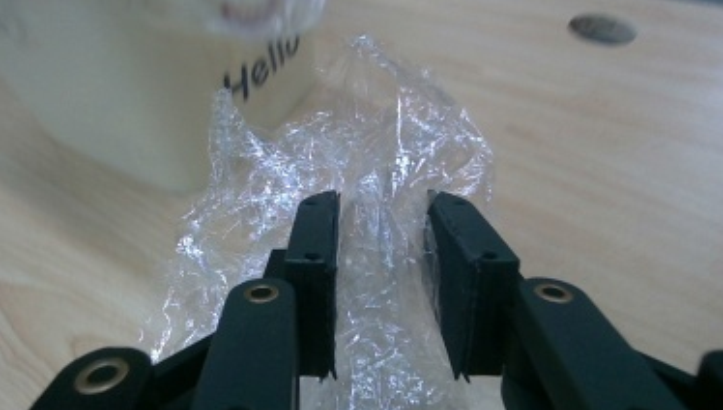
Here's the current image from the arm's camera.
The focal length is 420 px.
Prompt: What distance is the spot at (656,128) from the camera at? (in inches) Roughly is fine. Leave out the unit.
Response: 10

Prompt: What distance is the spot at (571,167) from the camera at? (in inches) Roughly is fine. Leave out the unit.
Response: 10

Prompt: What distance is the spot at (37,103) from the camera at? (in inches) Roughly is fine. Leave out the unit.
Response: 9

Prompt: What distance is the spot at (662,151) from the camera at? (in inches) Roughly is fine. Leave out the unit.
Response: 10

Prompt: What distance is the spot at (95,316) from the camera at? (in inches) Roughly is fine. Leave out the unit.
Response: 7

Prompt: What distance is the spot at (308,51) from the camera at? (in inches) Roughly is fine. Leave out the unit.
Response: 10

